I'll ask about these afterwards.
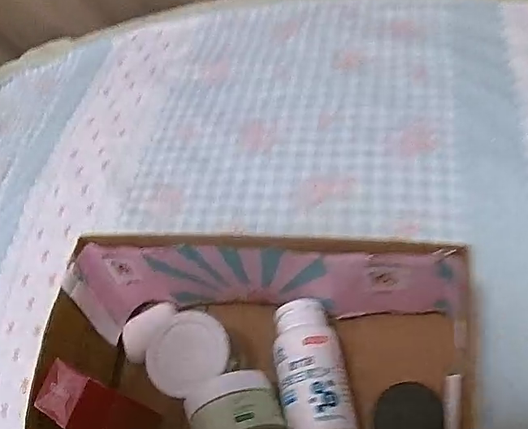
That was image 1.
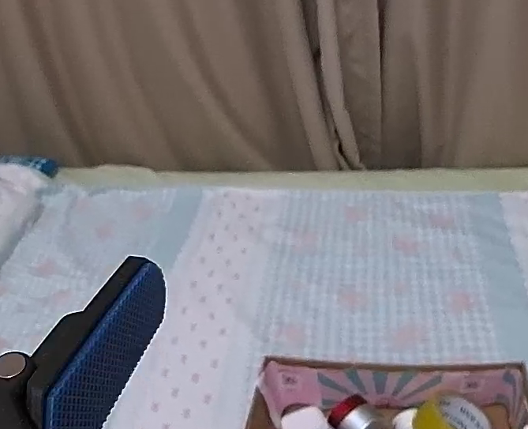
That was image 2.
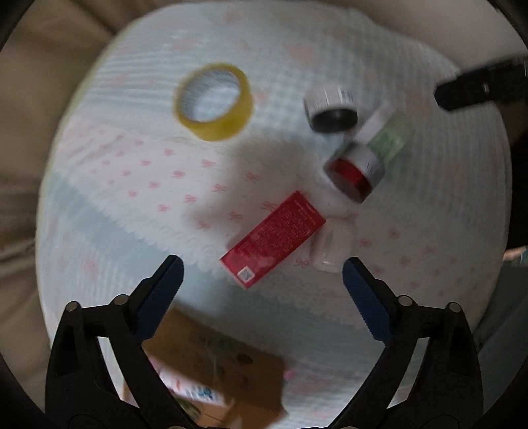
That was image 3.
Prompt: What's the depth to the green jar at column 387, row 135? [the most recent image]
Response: 14.3 cm

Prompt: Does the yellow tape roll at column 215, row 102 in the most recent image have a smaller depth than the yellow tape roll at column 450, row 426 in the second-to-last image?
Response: yes

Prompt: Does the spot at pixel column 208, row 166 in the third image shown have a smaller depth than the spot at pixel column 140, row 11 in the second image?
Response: yes

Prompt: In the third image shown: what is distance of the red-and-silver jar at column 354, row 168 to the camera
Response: 15.5 cm

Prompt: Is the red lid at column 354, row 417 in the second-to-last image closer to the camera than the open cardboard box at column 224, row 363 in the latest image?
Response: no

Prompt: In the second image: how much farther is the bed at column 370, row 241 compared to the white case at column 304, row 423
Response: 26.8 cm

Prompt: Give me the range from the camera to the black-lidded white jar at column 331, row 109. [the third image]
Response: 16.1 cm

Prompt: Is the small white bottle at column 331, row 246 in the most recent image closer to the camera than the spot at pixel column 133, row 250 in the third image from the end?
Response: yes

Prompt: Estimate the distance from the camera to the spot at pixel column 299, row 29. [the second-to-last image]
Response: 81.6 cm

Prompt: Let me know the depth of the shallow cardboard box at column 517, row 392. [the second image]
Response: 47.8 cm

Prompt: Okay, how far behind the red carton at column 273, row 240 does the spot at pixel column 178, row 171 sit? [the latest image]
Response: 5.6 cm

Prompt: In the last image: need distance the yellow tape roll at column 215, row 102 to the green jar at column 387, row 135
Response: 19.3 cm

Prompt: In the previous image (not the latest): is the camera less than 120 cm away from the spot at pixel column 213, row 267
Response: yes

